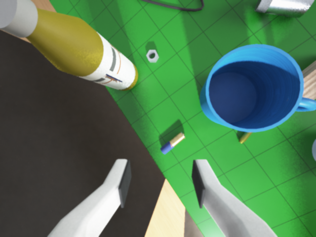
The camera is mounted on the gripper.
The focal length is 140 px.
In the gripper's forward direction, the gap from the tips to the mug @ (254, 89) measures 136 mm.
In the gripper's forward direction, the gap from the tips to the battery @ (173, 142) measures 120 mm.
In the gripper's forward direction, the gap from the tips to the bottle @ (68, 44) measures 53 mm.
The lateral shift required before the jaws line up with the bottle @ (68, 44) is 87 mm left.
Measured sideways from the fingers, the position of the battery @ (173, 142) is 22 mm right.
